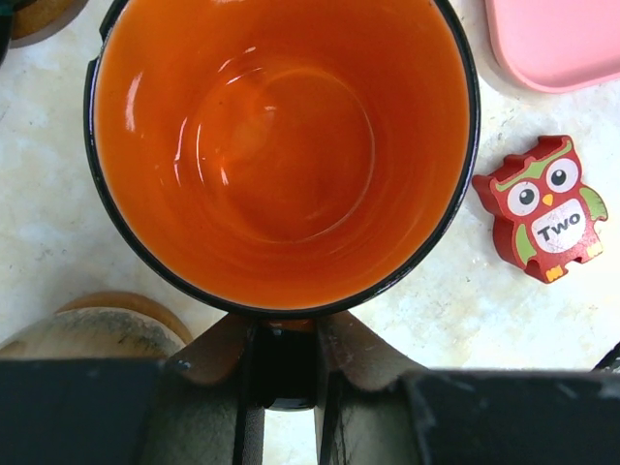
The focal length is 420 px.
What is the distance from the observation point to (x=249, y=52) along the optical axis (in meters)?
0.13

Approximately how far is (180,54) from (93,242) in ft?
0.46

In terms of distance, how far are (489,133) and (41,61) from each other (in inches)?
8.99

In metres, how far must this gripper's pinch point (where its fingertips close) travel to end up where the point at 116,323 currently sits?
0.08

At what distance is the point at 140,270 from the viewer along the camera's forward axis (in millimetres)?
218

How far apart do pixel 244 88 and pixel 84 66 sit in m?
0.11

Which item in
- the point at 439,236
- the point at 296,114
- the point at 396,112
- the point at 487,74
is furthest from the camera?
the point at 487,74

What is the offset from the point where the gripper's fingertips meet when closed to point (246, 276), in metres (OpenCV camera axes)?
(-0.010, -0.008, -0.039)

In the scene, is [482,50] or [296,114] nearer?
[296,114]

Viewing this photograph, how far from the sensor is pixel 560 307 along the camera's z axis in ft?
0.84

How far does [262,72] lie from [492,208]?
15.1 cm

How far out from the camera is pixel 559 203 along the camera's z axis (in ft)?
0.73

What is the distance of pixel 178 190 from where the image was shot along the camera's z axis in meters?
0.12

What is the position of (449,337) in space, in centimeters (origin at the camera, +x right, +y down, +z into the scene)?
(8.2, 6.2, 25.1)

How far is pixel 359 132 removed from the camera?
0.14m

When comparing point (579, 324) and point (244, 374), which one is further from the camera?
point (579, 324)

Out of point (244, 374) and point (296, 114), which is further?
point (296, 114)

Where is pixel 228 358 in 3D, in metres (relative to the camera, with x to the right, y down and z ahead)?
(-0.015, 0.023, 0.076)

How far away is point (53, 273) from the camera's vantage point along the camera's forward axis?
0.21 metres

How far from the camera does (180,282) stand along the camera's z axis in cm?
9.2

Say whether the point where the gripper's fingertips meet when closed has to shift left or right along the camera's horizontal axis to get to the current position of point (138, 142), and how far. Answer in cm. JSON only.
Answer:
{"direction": "left", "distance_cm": 3.6}

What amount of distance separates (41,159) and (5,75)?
0.04 metres

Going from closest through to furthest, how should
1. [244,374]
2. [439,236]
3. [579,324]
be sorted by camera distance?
1. [244,374]
2. [439,236]
3. [579,324]

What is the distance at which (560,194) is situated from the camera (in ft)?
0.72

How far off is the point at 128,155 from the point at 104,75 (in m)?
0.02

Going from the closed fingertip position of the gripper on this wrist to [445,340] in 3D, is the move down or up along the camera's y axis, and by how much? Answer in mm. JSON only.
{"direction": "down", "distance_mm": 45}

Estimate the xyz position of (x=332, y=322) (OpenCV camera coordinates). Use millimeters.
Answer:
(5, 21, 100)
